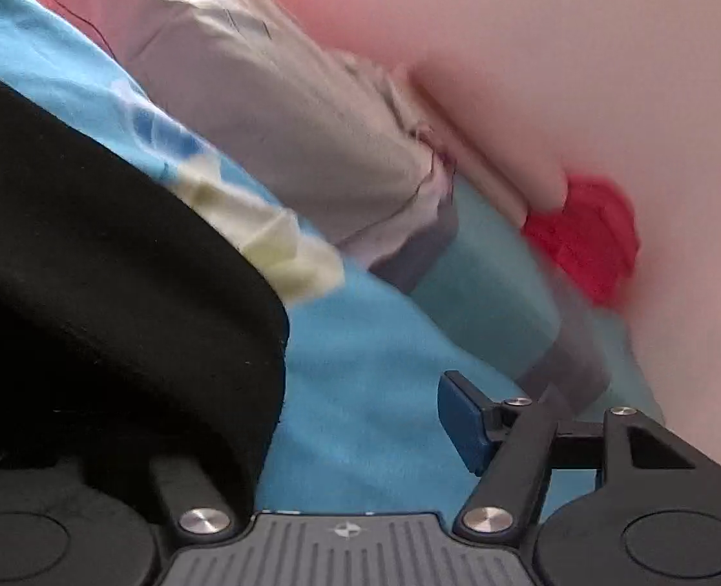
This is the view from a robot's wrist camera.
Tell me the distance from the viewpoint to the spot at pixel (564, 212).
approximately 111.5 cm
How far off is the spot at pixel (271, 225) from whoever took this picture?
approximately 26.0 cm
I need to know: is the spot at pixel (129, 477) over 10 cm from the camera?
nope
